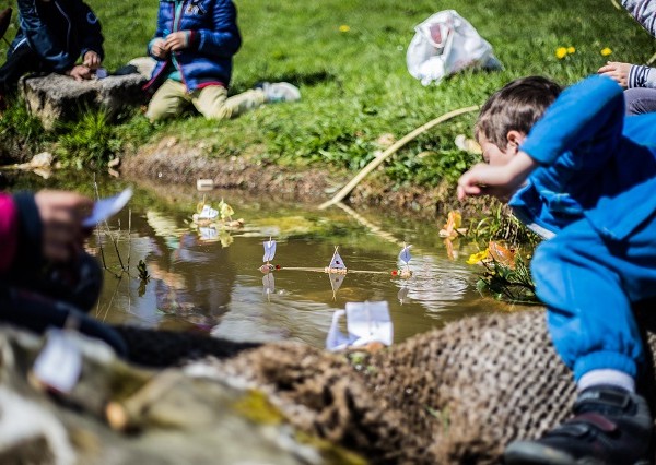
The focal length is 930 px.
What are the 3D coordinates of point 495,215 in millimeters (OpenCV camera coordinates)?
(862, -87, 4801)

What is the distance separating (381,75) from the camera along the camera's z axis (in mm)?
8984

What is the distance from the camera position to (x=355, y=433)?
203 centimetres

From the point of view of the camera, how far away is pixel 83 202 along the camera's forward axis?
188cm

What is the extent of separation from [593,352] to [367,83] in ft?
21.0

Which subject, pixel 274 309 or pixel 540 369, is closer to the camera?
pixel 540 369

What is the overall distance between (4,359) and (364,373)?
944 millimetres

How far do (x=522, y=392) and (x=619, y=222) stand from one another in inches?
23.2

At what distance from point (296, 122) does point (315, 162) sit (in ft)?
2.51

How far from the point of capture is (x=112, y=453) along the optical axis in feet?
5.05

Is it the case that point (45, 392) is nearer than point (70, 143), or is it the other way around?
point (45, 392)

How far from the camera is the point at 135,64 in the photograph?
9656 mm

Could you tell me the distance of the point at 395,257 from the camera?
15.2 ft

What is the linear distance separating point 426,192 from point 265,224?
112cm

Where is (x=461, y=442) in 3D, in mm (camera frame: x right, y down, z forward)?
(324, 510, 2264)

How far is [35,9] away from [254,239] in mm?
4950

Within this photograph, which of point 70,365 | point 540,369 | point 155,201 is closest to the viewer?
point 70,365

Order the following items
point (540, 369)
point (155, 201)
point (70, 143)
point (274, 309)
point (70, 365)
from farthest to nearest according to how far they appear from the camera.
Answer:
point (70, 143) → point (155, 201) → point (274, 309) → point (540, 369) → point (70, 365)

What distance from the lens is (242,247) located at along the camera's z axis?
4.82 m

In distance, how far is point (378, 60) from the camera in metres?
9.87

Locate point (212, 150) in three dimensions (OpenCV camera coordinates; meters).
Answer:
(-0.89, -0.63, 7.17)

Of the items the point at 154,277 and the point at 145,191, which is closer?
the point at 154,277

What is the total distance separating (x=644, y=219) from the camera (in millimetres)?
2598
